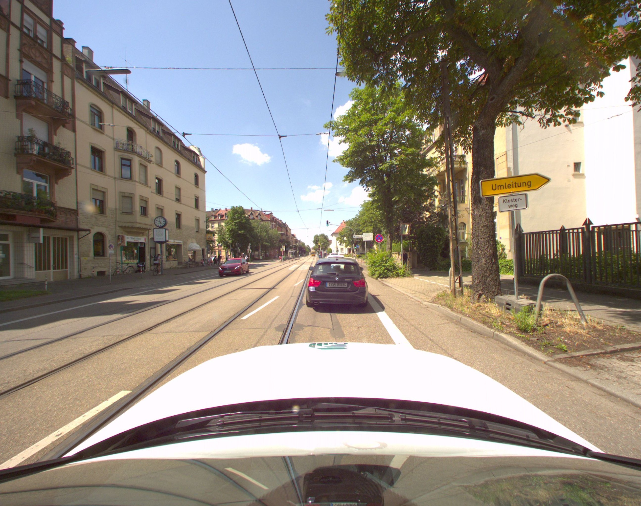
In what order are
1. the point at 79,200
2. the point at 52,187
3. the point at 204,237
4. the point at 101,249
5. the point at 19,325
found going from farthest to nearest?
the point at 204,237
the point at 101,249
the point at 79,200
the point at 52,187
the point at 19,325

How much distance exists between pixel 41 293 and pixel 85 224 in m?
10.6

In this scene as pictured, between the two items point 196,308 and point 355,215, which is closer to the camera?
point 196,308

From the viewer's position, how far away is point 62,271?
17106 millimetres

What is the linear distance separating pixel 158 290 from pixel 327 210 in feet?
99.6

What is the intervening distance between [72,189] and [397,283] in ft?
77.9

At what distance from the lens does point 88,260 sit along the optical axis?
18626 millimetres

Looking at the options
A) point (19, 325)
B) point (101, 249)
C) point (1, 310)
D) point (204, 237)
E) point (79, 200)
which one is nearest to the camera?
point (19, 325)

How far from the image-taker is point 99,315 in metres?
6.69

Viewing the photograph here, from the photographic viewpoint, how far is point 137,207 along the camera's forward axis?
74.1ft

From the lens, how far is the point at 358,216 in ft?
175

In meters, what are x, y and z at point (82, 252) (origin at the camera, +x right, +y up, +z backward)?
(-18.41, -0.06, -18.19)

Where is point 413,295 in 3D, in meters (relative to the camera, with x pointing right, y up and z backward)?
(3.24, -1.58, -8.77)

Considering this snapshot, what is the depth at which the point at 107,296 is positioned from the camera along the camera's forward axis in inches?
432

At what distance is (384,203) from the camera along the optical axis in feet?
49.3

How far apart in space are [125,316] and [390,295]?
8.17 metres

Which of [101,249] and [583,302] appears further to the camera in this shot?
[101,249]

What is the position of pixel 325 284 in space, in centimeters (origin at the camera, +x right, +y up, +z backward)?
(0, -83, -624)

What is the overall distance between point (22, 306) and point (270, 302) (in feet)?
30.2

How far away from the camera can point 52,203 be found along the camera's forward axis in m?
16.0

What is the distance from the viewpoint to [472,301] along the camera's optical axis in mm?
6116

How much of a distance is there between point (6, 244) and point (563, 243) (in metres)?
29.1
